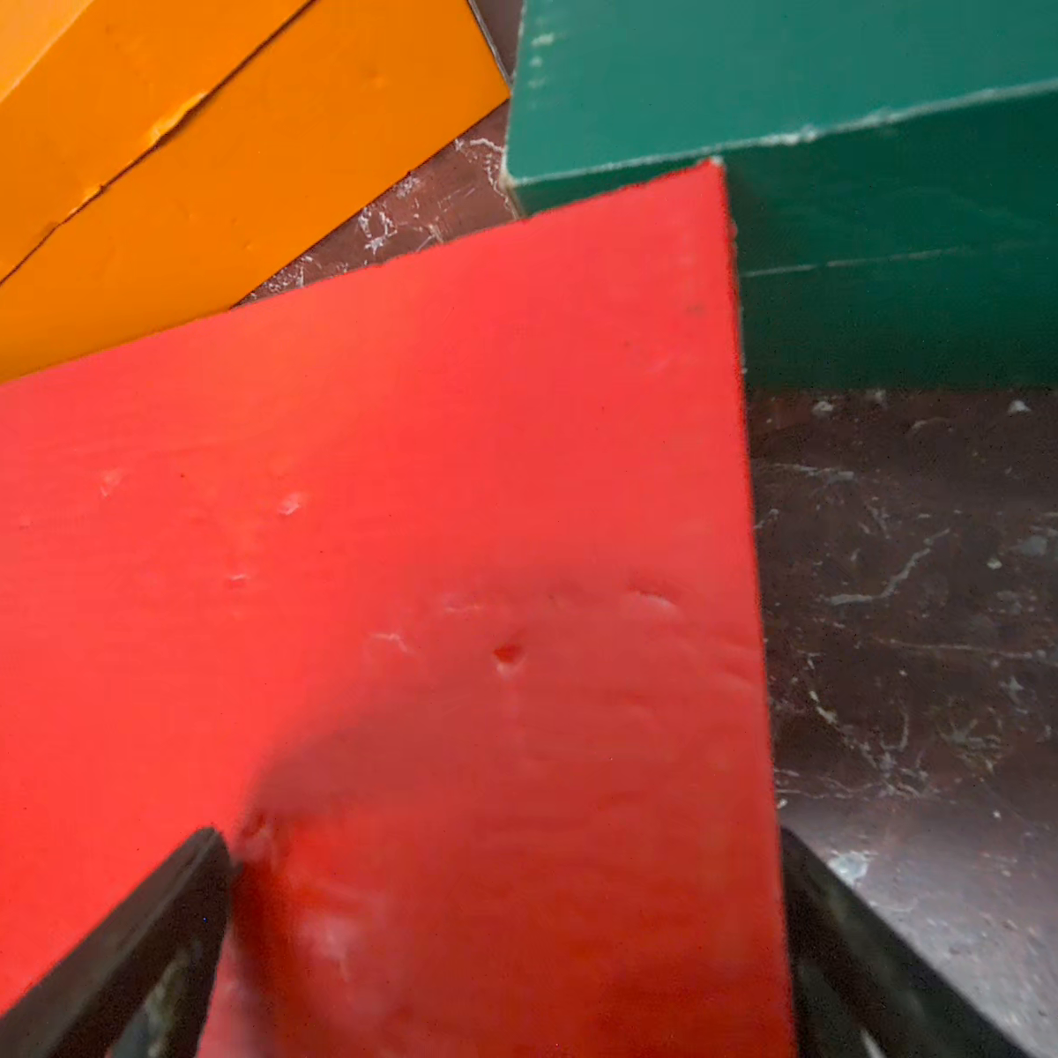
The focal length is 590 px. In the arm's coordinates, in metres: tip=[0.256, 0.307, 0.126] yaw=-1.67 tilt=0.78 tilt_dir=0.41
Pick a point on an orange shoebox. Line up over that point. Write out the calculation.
Orange shoebox: at (37, 178)
Spot straight below the gripper: (488, 859)
Offset right in the image ≈ -0.189 m
Offset up in the image ≈ 0.189 m
Image right, in the arm's axes = (cos(yaw), sin(yaw)) = (cos(-1.67), sin(-1.67)) = (-0.099, -0.995)
Image up, in the arm's axes = (-sin(yaw), cos(yaw)) = (0.995, -0.099)
Move = offset right · image right + offset up · image up = -0.189 · (-0.099, -0.995) + 0.189 · (0.995, -0.099) = (0.207, 0.169) m
New position = tip + move = (0.256, 0.307) + (0.207, 0.169) = (0.463, 0.476) m
Distance to move = √(0.207² + 0.169²) = 0.267 m
Lined up before moving (within 0.02 m)? 0.267 ≥ 0.02, so no
